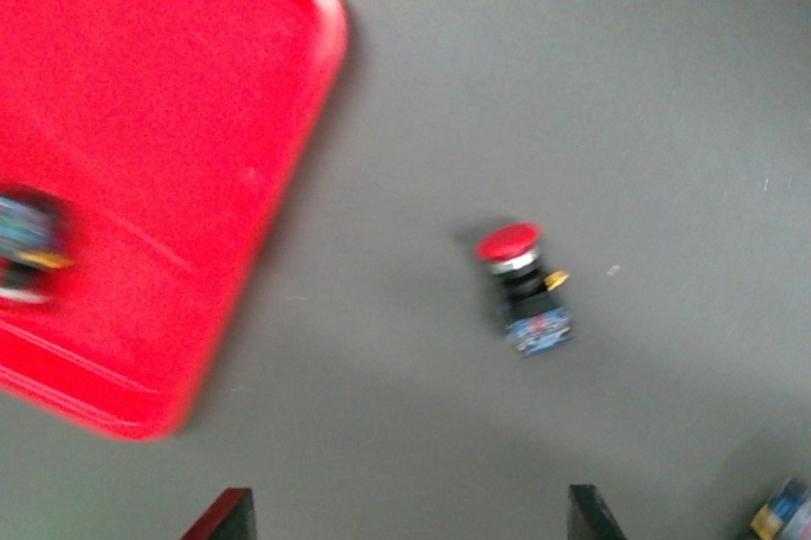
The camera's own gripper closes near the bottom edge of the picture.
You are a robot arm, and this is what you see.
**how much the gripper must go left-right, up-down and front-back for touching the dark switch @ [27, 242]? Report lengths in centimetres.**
left 24.5 cm, up 9.4 cm, forward 16.8 cm

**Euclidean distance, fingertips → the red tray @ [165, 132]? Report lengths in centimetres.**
~28.3 cm

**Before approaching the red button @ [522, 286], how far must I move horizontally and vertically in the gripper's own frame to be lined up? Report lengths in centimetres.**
right 5.6 cm, up 6.7 cm

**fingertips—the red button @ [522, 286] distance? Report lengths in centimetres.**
~18.9 cm

